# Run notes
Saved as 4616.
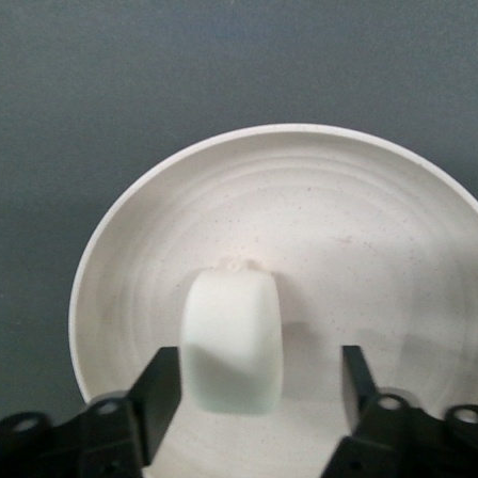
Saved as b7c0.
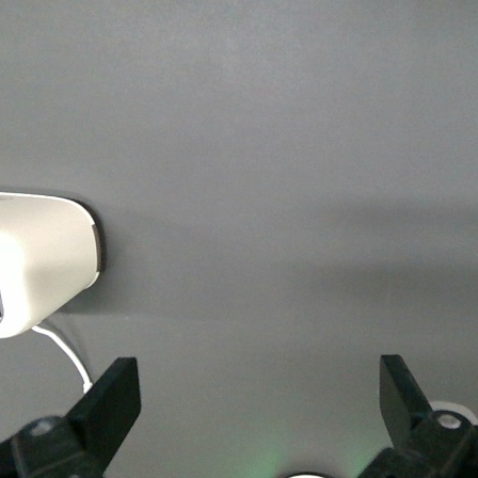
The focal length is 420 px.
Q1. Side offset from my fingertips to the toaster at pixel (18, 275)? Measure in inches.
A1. 10.6 inches to the left

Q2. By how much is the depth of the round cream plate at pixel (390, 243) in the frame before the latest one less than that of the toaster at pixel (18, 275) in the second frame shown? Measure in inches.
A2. 9.4 inches

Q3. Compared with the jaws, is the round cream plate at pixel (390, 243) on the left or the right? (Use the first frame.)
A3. right

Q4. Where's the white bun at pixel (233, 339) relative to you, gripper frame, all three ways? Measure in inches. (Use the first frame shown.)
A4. 0.4 inches to the left, 0.9 inches up and 0.4 inches back

